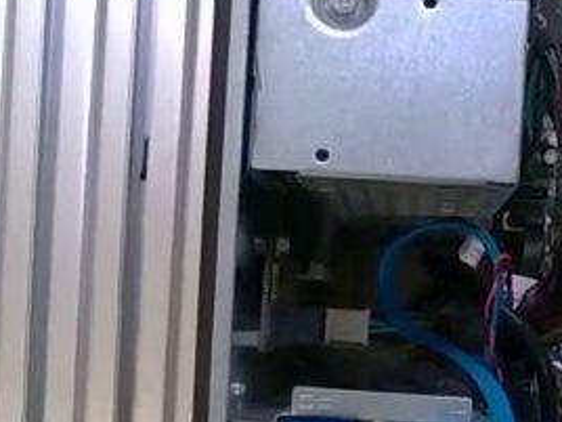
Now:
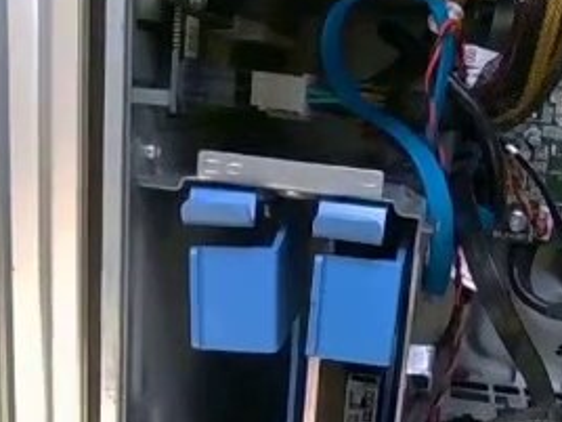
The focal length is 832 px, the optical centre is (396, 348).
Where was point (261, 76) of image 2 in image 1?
[333, 313]
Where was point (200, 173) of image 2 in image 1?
[293, 408]
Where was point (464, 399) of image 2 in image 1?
out of view
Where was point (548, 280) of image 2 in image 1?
out of view
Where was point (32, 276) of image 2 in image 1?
out of view
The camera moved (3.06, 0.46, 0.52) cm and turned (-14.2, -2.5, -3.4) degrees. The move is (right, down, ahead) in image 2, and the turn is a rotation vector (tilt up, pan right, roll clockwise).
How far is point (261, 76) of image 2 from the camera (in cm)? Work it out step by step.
In image 1: (333, 313)
Lens distortion: small
Without the rotation = (333, 313) rotated by (14.2, 2.5, 3.4) degrees = (376, 97)
Disparity in x = 376 - 261 = 115 px
Pixels from centre = 376 - 396 = -20 px
Depth = (focal length × move right - pixels from centre × move ahead) / disparity = (832 × 3.06 - (-20) × 0.52) / 115 = (2545.92 - (-10.4)) / 115 = 2556.32 / 115 = 22.2 cm
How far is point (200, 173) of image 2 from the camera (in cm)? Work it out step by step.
In image 1: (293, 408)
Lens distortion: small
Without the rotation = (293, 408) rotated by (14.2, 2.5, 3.4) degrees = (331, 195)
Disparity in x = 331 - 200 = 131 px
Pixels from centre = 331 - 396 = -65 px
Depth = (focal length × move right - pixels from centre × move ahead) / disparity = (832 × 3.06 - (-65) × 0.52) / 131 = (2545.92 - (-33.8)) / 131 = 2579.72 / 131 = 19.7 cm
